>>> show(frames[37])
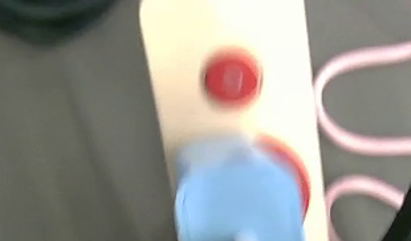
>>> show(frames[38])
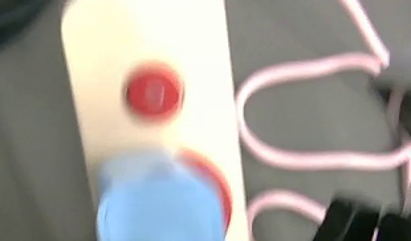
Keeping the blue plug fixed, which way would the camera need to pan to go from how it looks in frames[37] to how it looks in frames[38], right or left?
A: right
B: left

A

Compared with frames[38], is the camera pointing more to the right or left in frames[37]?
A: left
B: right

A

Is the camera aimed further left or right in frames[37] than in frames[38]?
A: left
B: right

A

